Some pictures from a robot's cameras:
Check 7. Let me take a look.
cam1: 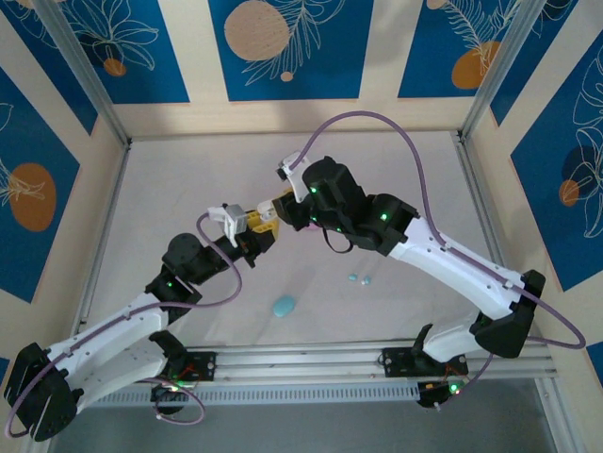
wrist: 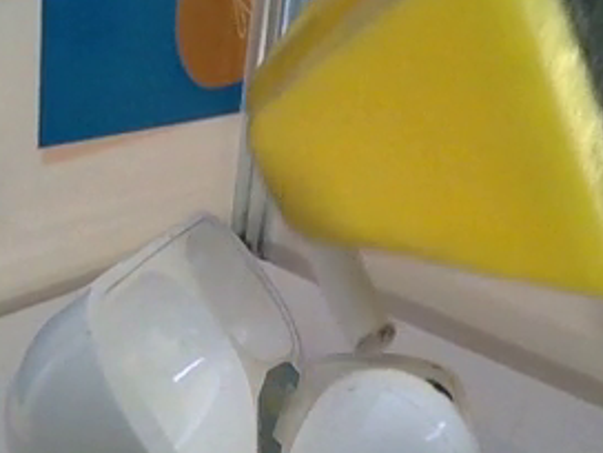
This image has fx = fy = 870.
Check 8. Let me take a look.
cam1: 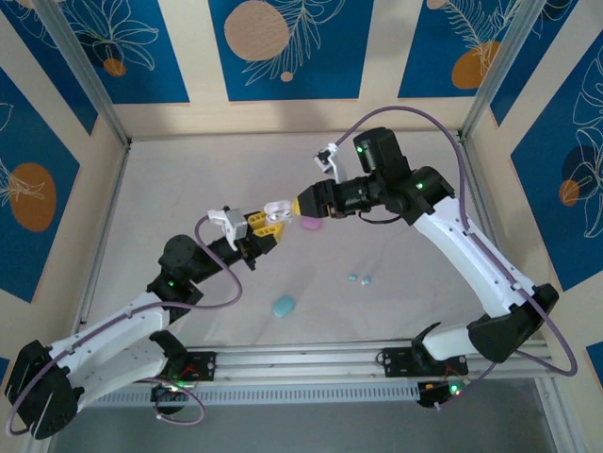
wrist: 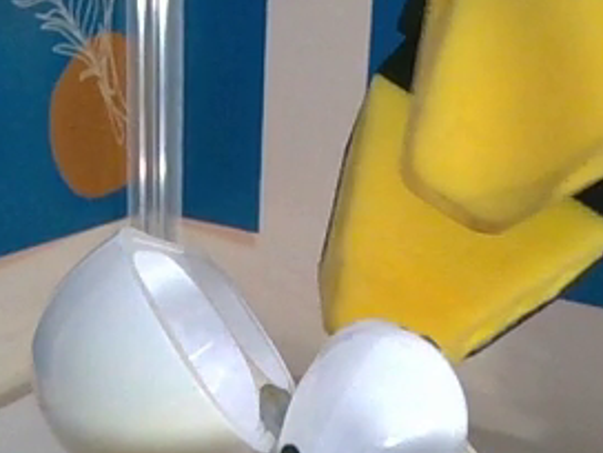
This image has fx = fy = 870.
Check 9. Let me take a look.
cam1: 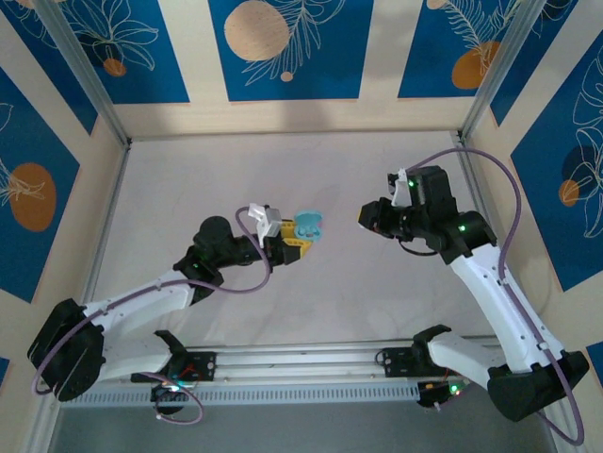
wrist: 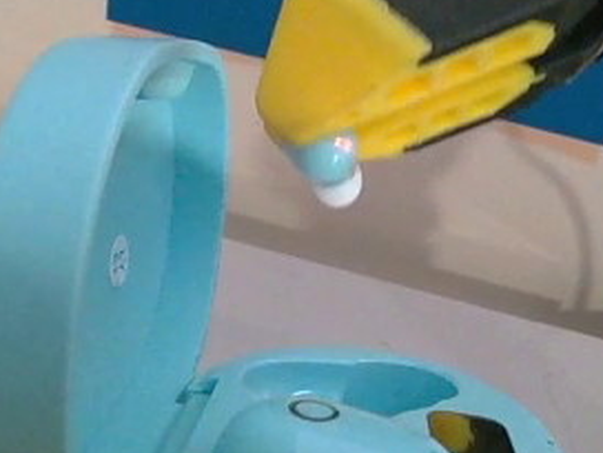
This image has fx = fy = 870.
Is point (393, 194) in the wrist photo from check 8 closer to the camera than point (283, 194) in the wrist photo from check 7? no
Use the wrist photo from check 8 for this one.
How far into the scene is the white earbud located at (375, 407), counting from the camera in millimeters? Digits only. 67
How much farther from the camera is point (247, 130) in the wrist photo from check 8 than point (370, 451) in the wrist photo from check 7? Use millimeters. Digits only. 815
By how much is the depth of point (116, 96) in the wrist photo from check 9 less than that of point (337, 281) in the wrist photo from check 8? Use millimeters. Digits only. 82
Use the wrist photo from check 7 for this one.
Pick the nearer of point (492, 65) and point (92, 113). point (492, 65)
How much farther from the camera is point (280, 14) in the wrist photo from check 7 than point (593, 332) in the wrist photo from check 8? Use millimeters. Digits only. 153
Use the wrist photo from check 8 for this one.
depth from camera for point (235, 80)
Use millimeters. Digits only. 874
